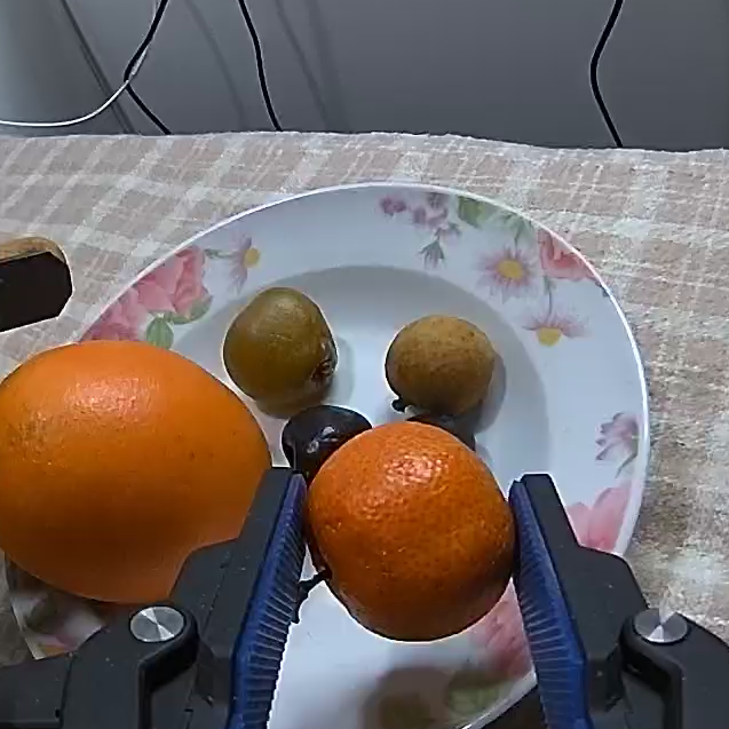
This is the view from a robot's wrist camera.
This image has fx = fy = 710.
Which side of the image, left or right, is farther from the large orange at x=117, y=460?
right

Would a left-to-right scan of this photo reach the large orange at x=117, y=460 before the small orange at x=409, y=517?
yes

